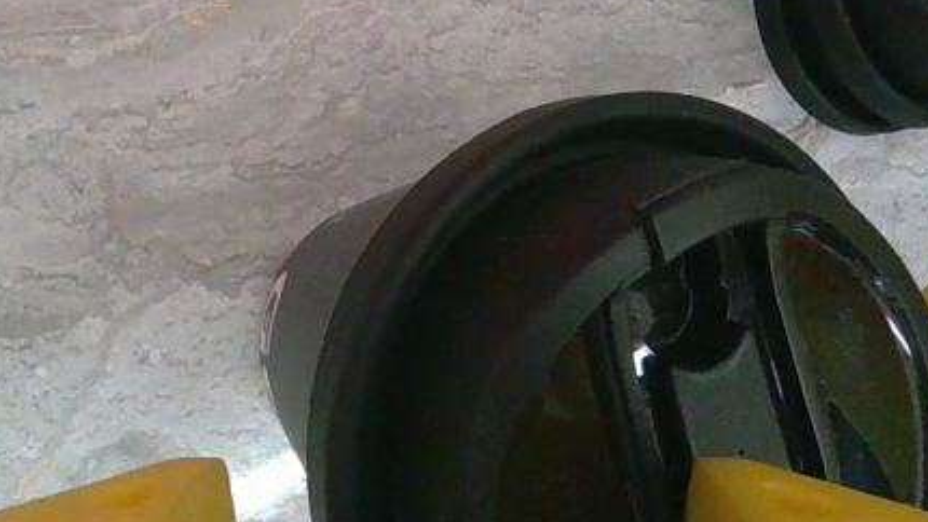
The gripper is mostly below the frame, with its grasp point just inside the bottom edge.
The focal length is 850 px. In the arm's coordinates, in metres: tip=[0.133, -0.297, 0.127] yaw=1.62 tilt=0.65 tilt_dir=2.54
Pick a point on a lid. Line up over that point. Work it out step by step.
Lid: at (396, 380)
Where the gripper would land: (460, 505)
Gap right in the picture: about -0.004 m
Gap up in the picture: about 0.012 m
Picture right, in the arm's axes = (cos(yaw), sin(yaw)) = (cos(1.62), sin(1.62)) = (-0.049, 0.999)
Picture up, in the arm's axes = (-sin(yaw), cos(yaw)) = (-0.999, -0.049)
Move = gap right * picture right + gap up * picture up = -0.004 * (-0.049, 0.999) + 0.012 * (-0.999, -0.049) = (-0.012, -0.005) m
Goal = tip + move = (0.133, -0.297) + (-0.012, -0.005) = (0.121, -0.302) m
Distance to move = sqrt((-0.012)^2 + (-0.005)^2) = 0.013 m
Lined up before the move (within 0.02 m)? 0.013 < 0.02, so yes
